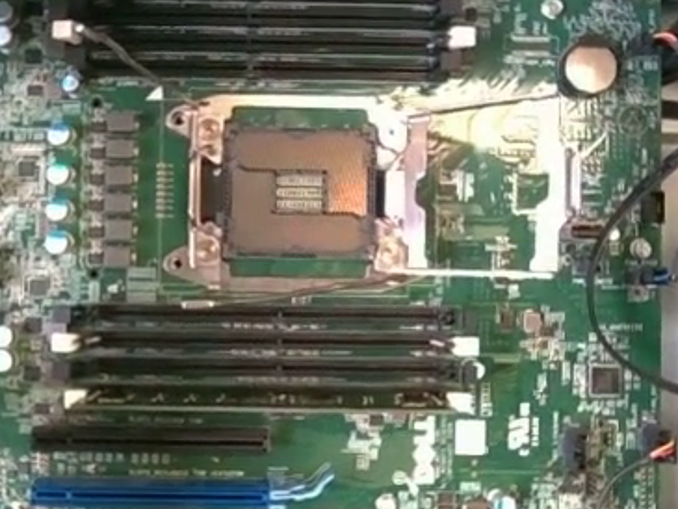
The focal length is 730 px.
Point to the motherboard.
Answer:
(535, 195)

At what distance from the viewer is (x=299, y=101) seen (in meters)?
0.286

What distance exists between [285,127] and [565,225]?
0.110 metres

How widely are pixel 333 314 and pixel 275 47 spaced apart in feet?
0.348

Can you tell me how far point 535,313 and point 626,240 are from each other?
1.83 inches

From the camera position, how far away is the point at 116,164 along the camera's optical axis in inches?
10.87

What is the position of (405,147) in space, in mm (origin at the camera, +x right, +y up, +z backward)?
(25, 41, -285)

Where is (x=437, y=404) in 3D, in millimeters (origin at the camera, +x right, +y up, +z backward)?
(36, -56, -279)

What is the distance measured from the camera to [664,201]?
29.3cm

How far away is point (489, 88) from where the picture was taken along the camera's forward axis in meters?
0.294

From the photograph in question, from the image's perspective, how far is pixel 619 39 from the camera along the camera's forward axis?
0.985 ft

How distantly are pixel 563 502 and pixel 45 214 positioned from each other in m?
0.232

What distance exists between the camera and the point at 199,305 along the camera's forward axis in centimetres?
28.1

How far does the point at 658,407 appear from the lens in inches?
11.74

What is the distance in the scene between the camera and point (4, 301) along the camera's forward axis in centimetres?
27.4

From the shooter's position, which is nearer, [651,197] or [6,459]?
[6,459]

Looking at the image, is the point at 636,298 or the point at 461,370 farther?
the point at 636,298
